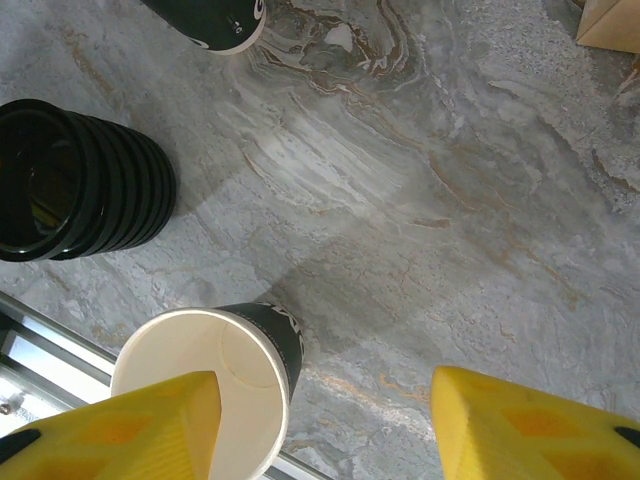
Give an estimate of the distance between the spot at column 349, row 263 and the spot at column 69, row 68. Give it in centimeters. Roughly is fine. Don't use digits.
twenty-eight centimetres
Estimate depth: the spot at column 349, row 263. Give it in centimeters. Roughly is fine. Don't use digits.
twenty-eight centimetres
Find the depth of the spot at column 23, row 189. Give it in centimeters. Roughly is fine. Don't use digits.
twenty-five centimetres
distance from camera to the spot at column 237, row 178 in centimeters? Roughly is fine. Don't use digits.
twenty-nine centimetres
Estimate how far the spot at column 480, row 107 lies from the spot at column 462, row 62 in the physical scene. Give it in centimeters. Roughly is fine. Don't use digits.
three centimetres
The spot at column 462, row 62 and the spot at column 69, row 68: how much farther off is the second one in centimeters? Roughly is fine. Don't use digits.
five centimetres
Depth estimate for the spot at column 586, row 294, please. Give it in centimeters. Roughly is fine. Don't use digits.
twenty-five centimetres
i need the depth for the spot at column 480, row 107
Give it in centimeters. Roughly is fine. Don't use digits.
twenty-seven centimetres
